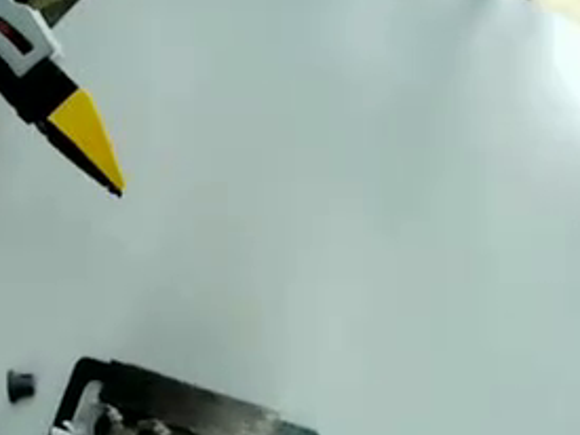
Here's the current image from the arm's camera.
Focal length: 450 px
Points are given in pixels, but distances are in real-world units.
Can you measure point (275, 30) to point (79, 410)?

35.4 centimetres

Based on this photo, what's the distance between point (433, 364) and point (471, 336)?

3.6 centimetres

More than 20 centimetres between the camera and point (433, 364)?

Yes

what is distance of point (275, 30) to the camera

39.6 centimetres

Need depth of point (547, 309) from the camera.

29.0 centimetres

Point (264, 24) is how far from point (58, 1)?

157.3 centimetres

